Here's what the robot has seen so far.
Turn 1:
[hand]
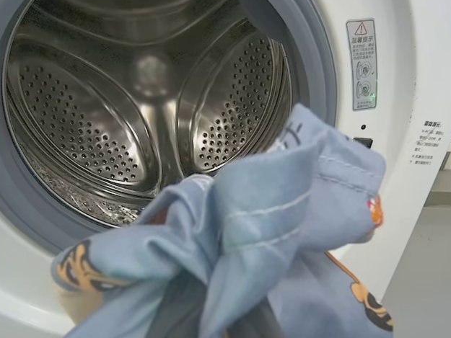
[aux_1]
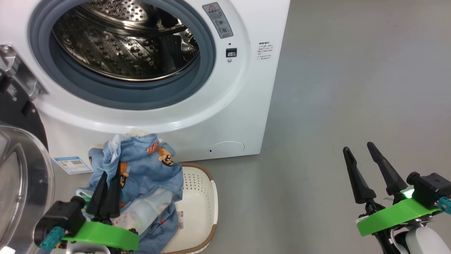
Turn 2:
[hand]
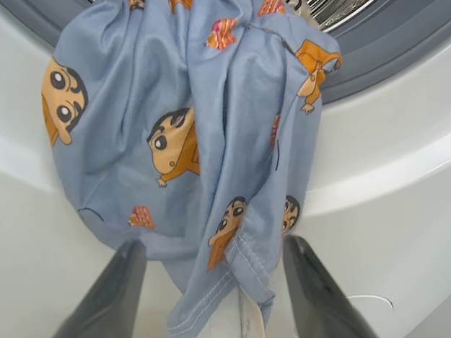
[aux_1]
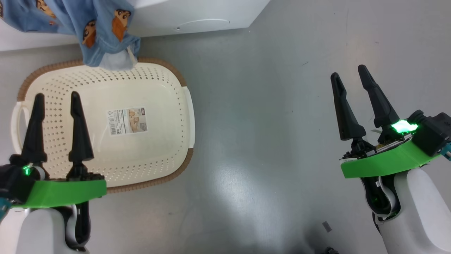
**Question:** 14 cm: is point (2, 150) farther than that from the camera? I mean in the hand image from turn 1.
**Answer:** Yes.

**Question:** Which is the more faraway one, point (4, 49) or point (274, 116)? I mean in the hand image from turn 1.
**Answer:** Point (274, 116).

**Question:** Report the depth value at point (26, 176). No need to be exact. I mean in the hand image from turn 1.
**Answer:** 33 cm.

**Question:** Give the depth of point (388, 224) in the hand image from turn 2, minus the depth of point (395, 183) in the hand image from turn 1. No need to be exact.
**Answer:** -9 cm.

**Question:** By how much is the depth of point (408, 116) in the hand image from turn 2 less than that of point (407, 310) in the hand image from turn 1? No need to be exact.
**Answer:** 55 cm.

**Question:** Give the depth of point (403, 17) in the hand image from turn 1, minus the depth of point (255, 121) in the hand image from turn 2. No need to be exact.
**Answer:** 11 cm.

